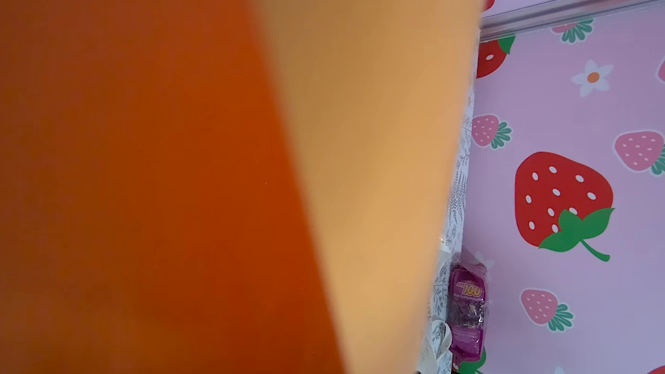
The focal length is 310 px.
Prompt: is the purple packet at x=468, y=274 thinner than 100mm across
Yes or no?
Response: yes

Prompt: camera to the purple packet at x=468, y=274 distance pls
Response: Close to 59.0cm.

